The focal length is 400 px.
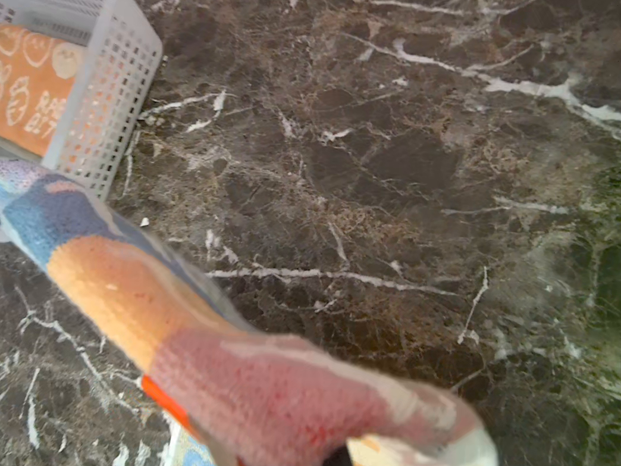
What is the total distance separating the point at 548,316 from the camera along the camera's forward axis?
11.05 inches

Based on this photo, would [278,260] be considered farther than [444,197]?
Yes

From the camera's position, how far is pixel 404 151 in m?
0.326

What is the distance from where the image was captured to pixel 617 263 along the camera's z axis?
269 millimetres

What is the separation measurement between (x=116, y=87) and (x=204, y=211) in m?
0.140

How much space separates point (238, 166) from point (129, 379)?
22.4 cm

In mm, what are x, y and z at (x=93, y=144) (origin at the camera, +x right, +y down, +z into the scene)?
(-210, -80, 375)

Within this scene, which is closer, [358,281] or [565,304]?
[565,304]

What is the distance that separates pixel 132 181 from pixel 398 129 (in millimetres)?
289

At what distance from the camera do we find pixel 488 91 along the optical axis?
0.306 meters

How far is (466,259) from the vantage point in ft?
0.991

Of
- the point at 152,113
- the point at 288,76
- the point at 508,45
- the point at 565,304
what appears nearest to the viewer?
the point at 565,304

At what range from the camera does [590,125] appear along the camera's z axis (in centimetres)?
27.9

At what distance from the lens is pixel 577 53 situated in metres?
0.285

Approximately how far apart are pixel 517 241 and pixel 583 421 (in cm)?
11.1

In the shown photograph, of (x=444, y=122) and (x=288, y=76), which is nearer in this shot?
(x=444, y=122)

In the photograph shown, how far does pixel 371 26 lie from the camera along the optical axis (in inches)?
13.59

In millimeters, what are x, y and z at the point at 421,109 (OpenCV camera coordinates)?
(91, -96, 323)

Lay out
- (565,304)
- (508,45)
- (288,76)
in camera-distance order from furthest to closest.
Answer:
(288,76) > (508,45) > (565,304)

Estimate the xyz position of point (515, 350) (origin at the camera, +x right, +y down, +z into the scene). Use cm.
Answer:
(14.0, 7.4, 28.7)

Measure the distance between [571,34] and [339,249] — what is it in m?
0.230

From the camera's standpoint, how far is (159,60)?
425 millimetres

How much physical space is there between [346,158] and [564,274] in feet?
0.581
